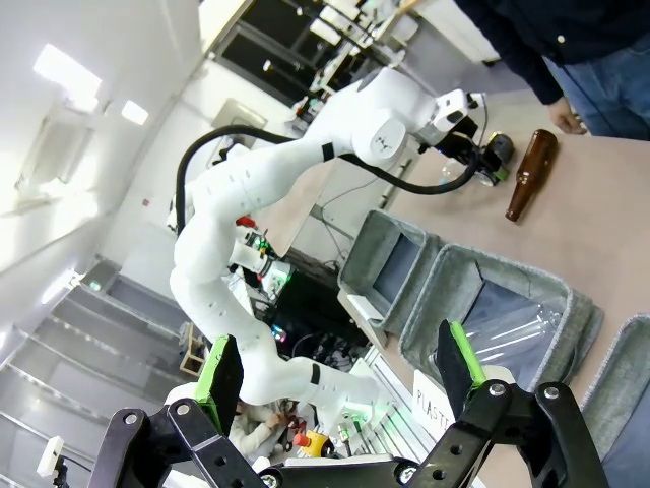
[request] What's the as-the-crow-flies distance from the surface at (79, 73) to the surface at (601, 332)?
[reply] 2961 millimetres
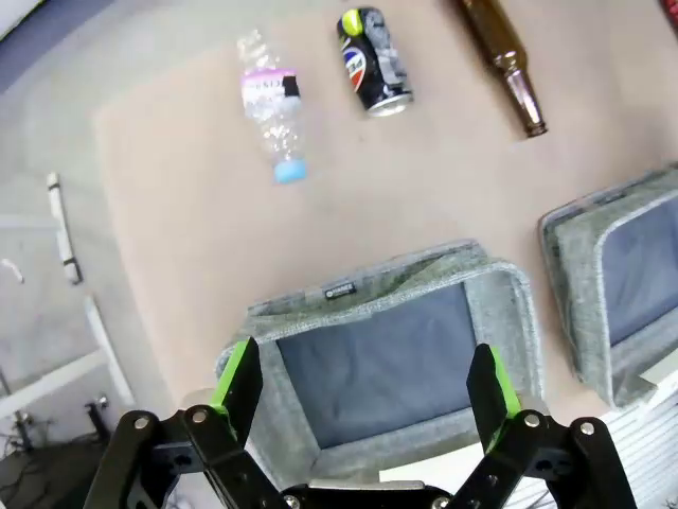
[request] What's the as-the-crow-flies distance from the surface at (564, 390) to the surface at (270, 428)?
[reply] 360 millimetres
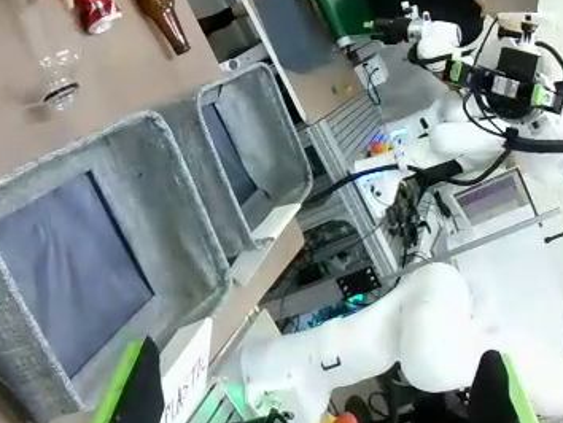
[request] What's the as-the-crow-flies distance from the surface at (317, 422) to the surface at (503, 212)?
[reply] 1895 millimetres
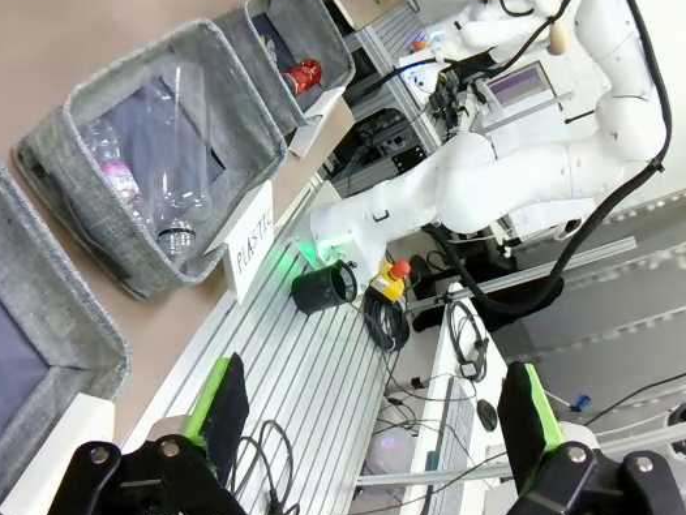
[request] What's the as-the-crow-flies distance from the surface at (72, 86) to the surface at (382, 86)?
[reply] 1589 millimetres
